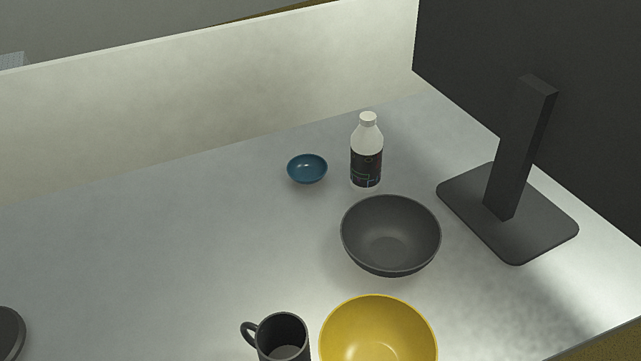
which farther the bowl seen at [390, 235] vs the monitor seen at [547, 114]:
the bowl
d(the bowl seen at [390, 235], the monitor seen at [547, 114]):
12.7 inches
the bottle seen at [366, 154]/point [488, 152] farther from lens:
point [488, 152]
direct distance the bottle seen at [366, 154]–point [497, 229]:
10.5 inches
straight-line distance point [110, 265] to point [433, 51]:
27.7 inches
measured distance point [491, 223] to point [488, 152]:
8.3 inches
viewer distance to point [497, 229]:
33.7 inches
